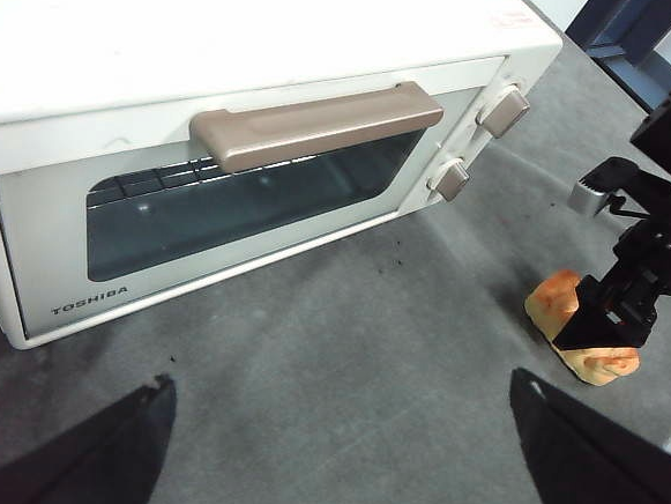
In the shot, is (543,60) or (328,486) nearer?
(328,486)

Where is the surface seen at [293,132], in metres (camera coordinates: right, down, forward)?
(-0.018, -0.052, 0.231)

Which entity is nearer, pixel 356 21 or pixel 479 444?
pixel 356 21

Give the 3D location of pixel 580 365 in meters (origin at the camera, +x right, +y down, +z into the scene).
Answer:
(0.215, 0.100, 0.457)

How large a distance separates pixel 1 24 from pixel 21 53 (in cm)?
1.6

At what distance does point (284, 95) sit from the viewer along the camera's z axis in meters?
0.24

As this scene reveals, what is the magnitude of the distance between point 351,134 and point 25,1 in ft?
0.45

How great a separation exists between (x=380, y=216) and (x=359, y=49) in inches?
7.88

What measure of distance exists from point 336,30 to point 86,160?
0.448ft

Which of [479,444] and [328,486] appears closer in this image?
[328,486]

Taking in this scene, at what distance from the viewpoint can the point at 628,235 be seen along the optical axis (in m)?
0.39

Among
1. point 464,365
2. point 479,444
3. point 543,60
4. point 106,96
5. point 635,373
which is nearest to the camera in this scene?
point 106,96

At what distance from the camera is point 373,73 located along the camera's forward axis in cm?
26.7

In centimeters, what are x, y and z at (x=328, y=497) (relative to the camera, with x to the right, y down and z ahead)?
(-0.4, 15.8, 33.6)

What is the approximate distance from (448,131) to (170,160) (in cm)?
22.0

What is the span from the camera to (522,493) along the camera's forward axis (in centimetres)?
38.8

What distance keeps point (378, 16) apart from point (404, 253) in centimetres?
23.7

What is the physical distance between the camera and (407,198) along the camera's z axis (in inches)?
17.50

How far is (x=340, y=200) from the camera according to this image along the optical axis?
15.42 inches

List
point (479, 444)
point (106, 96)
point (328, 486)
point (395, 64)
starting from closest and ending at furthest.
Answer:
1. point (106, 96)
2. point (395, 64)
3. point (328, 486)
4. point (479, 444)

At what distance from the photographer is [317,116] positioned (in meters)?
0.24

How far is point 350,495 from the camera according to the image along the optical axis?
342mm

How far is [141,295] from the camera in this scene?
32.7cm
